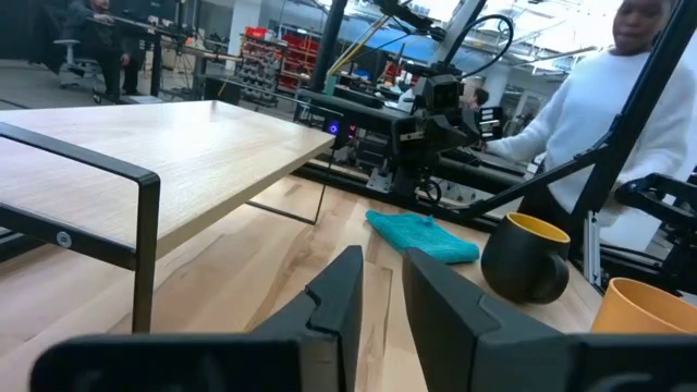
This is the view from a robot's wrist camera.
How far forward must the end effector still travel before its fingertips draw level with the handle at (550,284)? 30.1 cm
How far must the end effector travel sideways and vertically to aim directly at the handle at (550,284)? right: 25.1 cm, then down: 20.8 cm
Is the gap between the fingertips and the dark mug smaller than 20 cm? nope
